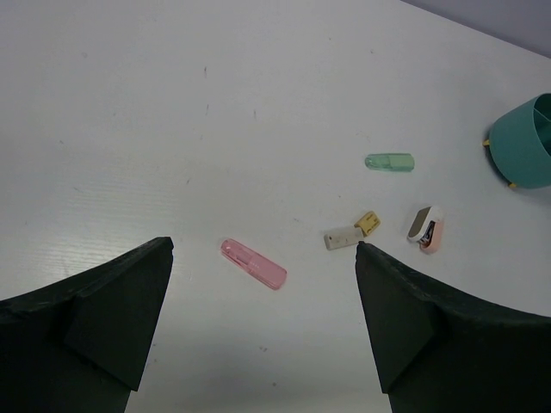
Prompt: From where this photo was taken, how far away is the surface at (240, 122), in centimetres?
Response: 44.5

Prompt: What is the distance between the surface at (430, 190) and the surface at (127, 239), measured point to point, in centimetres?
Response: 44.5

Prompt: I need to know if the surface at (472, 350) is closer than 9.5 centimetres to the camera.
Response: Yes

